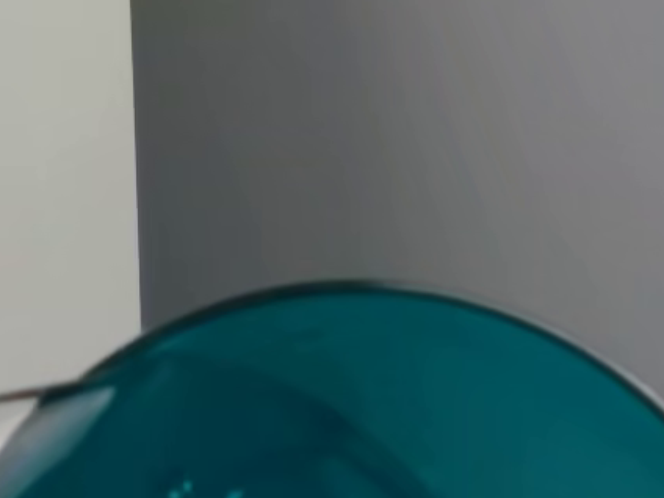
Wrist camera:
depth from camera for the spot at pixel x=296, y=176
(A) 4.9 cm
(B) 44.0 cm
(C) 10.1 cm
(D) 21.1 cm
B
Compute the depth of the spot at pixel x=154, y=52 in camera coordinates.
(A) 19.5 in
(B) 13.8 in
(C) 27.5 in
A
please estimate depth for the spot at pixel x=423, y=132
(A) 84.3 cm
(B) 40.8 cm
B
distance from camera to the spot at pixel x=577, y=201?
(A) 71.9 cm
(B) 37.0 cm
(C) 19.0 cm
B
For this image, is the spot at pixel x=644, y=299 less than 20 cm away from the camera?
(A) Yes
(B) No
B
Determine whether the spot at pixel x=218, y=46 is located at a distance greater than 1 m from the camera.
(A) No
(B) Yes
A
